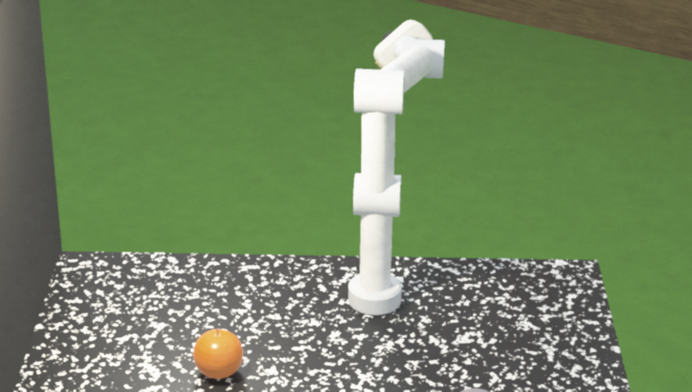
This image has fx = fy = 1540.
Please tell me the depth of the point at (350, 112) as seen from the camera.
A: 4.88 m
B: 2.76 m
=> A
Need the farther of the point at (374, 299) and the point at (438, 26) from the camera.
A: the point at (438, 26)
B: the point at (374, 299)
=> A
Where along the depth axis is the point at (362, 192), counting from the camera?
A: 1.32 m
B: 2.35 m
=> B
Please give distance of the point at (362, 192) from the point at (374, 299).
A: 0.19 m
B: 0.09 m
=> A
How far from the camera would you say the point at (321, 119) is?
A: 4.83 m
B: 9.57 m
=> A
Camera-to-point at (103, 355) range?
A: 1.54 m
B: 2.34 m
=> B
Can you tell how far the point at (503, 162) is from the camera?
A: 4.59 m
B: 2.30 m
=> A
